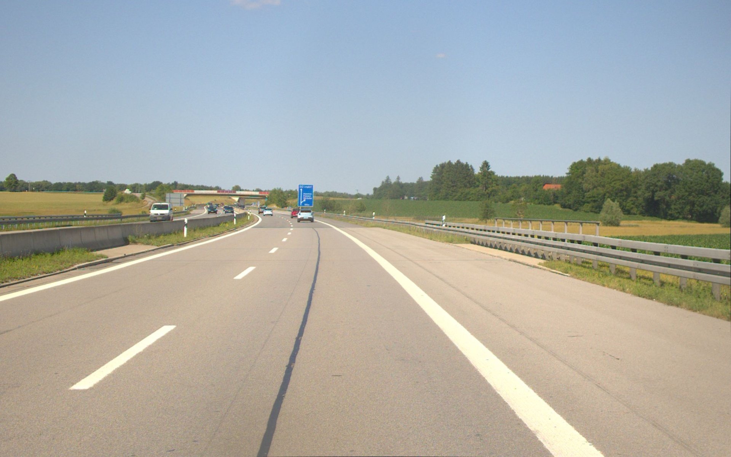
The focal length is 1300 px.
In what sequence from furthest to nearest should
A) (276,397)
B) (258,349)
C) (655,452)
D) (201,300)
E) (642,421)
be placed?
(201,300), (258,349), (276,397), (642,421), (655,452)

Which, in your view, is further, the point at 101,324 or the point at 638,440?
the point at 101,324

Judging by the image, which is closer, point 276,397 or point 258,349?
point 276,397

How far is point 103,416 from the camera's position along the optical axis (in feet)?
31.4

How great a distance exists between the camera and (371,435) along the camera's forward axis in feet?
28.8

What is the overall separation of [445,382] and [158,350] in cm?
388

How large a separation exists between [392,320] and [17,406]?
799cm

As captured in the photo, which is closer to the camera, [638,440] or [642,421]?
[638,440]

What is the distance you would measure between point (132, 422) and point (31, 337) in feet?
21.9

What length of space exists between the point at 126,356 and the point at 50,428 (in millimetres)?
4252

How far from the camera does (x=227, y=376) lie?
11901 millimetres

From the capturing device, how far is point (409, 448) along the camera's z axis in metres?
8.34

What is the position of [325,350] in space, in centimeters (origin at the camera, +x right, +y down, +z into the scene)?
(-40, 136, 1419)

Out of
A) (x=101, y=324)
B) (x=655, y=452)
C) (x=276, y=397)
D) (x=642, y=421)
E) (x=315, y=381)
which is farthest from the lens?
(x=101, y=324)

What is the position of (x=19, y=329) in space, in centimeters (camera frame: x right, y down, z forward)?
(-439, 134, 1664)

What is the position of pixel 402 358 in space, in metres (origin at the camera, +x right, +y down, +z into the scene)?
(0.41, 1.36, 13.34)

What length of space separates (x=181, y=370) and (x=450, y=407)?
11.0 feet

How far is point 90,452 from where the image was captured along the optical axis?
821cm

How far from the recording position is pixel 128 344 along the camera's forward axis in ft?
48.3

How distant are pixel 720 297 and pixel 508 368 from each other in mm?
10800

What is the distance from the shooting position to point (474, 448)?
332 inches

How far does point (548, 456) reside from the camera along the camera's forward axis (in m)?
8.04

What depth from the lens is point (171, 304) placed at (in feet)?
67.9
